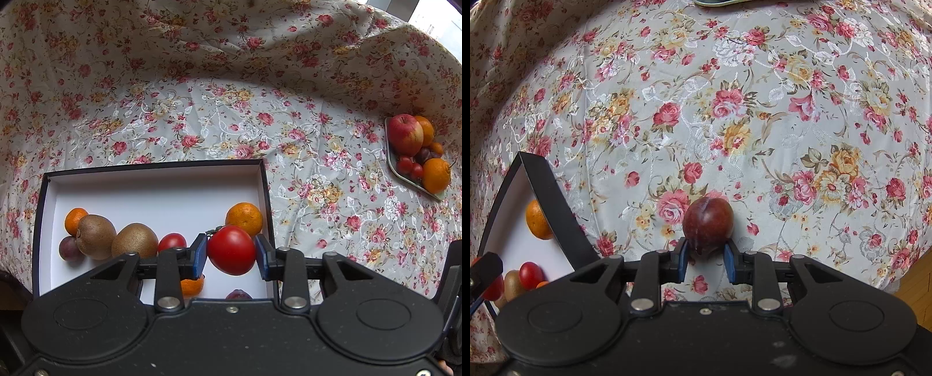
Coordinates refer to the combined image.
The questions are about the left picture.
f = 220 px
Q1. Find the depth of the apple near (x=404, y=134). In cm, please. Format: JSON
A1. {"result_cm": 26.5}

Q2. Range to the dark plum near (x=69, y=249) in cm? Format: JSON
A2. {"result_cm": 20.4}

Q3. What depth would a depth sensor at the camera report for the small mandarin near (x=75, y=220) in cm? Format: JSON
A3. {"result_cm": 21.3}

Q4. Would you say the spot at pixel (x=348, y=87) is behind the spot at pixel (x=265, y=209), depth-wise, from the camera's view? Format: JSON
A4. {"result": true}

Q5. How far off is the spot at pixel (x=379, y=48) from whoever took this picture in cm? Format: JSON
A5. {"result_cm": 24.3}

Q6. The spot at pixel (x=149, y=351) and the spot at pixel (x=53, y=225): which is further from the camera? Format: JSON
A6. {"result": "spot at pixel (x=53, y=225)"}

